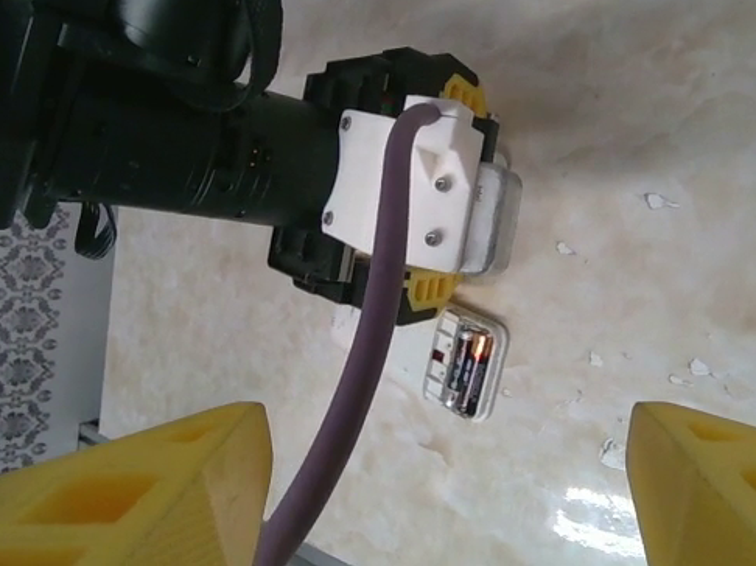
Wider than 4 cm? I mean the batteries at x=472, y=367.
no
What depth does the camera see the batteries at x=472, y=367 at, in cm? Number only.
31.8
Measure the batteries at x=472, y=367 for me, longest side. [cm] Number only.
4.5
